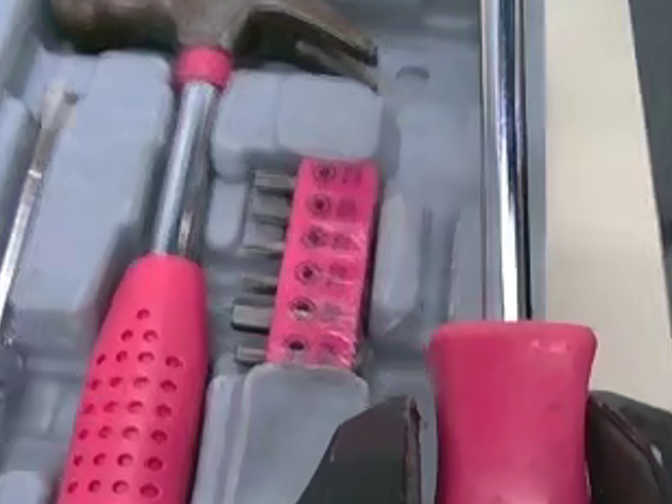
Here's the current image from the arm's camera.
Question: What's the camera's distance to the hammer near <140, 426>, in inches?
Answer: Roughly 6 in.

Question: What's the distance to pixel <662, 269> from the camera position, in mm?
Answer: 187 mm, roughly.

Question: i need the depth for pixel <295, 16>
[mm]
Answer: 194 mm from the camera.

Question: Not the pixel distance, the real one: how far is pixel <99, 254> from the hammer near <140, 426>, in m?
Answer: Roughly 0.04 m.

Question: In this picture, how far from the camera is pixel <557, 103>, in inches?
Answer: 8 in from the camera.

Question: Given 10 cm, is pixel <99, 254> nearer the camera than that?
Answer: no

